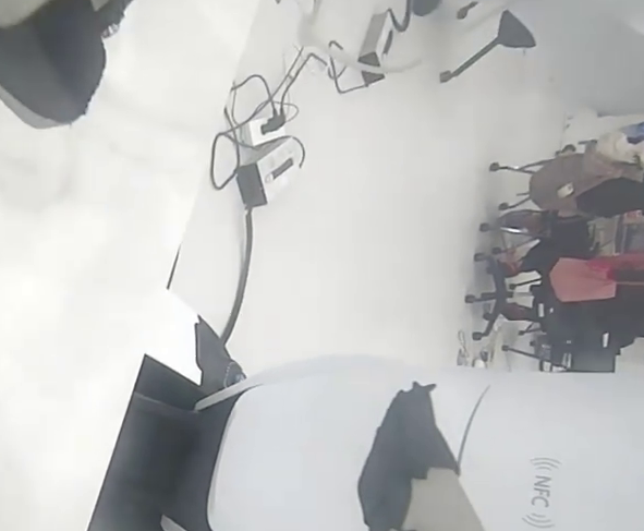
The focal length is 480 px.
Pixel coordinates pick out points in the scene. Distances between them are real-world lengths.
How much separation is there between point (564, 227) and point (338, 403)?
157.12 inches

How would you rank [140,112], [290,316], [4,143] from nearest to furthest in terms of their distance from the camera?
[4,143], [140,112], [290,316]

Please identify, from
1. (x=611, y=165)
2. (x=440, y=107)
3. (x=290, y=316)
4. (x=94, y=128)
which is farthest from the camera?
(x=611, y=165)

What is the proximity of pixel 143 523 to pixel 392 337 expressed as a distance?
7.215ft

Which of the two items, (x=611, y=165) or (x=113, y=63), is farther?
(x=611, y=165)

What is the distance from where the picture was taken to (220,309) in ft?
5.08

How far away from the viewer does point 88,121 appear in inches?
13.58

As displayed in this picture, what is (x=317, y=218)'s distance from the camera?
2.10 m

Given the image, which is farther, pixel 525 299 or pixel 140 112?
pixel 525 299

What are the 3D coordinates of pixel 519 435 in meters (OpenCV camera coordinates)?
(0.107, 0.101, 0.318)

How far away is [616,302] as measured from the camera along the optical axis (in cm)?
380.7

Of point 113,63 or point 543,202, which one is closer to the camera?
point 113,63

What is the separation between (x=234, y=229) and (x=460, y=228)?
7.645 ft

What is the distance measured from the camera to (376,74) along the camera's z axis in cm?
253.9

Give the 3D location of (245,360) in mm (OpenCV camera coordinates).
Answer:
(-253, 317, 1646)

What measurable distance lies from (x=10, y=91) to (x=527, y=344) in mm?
4767

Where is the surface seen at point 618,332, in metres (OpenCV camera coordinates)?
(1.773, 0.511, 3.930)

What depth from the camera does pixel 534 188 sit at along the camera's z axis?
4.21 meters

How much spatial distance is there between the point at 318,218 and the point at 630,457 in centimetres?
184.0

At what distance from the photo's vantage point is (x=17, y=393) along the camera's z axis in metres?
0.27

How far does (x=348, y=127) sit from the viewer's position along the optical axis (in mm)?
2331

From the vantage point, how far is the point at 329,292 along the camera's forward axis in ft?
7.10

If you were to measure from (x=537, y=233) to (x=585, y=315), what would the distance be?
2.129ft
